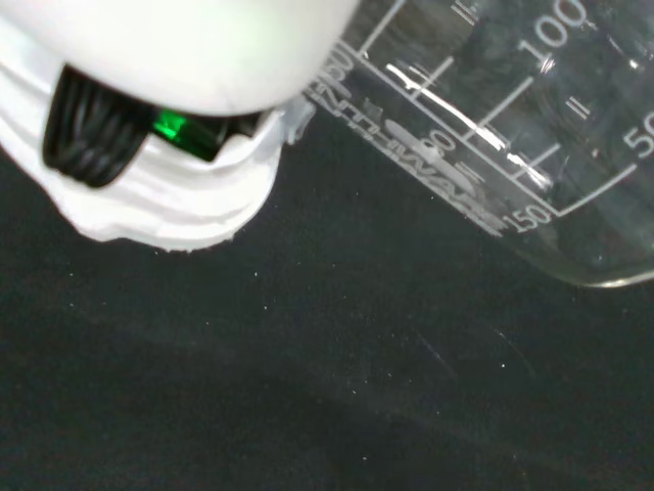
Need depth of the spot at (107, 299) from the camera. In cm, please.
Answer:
21.3 cm.
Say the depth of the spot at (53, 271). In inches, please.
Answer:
8.2 in or so.
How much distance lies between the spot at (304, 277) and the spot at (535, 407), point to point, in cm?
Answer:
Looks like 12.1 cm.
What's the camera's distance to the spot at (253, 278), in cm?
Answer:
Roughly 23.6 cm.
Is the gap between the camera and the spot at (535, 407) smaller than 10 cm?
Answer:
no
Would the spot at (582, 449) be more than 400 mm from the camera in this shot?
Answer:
no
